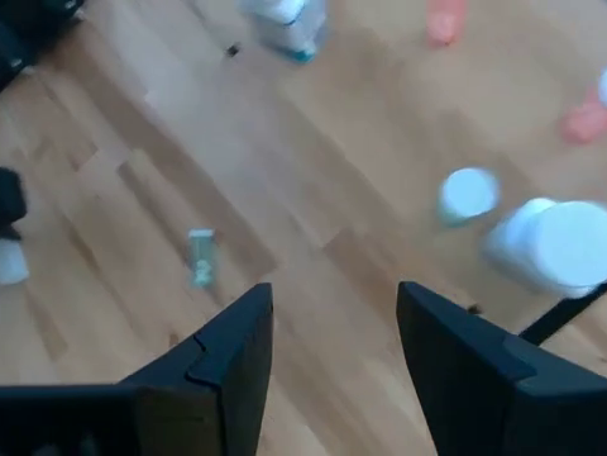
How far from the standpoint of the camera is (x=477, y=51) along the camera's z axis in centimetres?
29.1

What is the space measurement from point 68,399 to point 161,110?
20.77 inches

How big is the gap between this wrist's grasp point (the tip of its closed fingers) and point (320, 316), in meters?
0.340

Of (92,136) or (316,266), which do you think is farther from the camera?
(92,136)

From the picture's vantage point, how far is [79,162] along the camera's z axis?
0.529m

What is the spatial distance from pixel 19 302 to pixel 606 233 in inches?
24.25

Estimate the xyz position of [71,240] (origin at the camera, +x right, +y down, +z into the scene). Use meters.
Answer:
(-0.296, 0.015, 0.518)

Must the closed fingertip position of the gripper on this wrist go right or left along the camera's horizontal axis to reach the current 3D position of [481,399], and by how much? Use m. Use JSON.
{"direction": "right", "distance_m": 0.019}

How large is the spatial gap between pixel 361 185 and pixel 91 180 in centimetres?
34.2

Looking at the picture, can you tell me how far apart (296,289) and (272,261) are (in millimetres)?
41

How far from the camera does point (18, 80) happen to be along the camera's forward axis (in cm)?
56.7

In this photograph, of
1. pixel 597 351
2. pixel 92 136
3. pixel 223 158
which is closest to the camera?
pixel 597 351

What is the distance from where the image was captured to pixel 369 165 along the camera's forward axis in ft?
0.964

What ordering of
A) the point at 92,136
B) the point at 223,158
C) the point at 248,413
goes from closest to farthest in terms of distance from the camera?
the point at 248,413
the point at 223,158
the point at 92,136

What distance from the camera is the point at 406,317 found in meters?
0.098

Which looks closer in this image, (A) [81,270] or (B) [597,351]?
(B) [597,351]

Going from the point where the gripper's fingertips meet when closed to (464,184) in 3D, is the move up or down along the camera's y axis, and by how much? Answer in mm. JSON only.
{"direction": "up", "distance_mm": 42}

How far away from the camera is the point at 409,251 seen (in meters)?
0.430

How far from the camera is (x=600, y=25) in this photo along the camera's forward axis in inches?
10.77

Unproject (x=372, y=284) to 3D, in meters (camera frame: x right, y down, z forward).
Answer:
(0.073, 0.059, 0.434)

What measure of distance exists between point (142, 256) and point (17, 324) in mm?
198

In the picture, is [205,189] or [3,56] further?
[3,56]

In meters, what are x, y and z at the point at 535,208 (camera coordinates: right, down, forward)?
(0.116, -0.010, 0.204)

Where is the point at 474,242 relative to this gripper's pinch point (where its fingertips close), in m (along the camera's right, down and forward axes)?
(0.104, -0.009, 0.164)

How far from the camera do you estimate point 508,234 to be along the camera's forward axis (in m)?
0.217

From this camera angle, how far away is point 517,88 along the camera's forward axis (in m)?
0.280

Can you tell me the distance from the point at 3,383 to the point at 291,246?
16.31 inches
